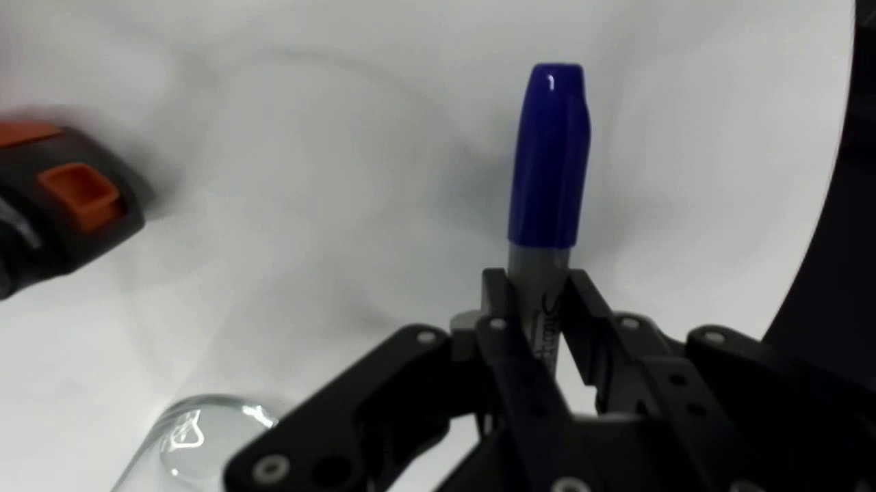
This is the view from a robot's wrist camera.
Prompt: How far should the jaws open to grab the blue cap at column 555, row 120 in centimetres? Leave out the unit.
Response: 1.9

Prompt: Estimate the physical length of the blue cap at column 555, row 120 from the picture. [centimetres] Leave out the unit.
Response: 4.9

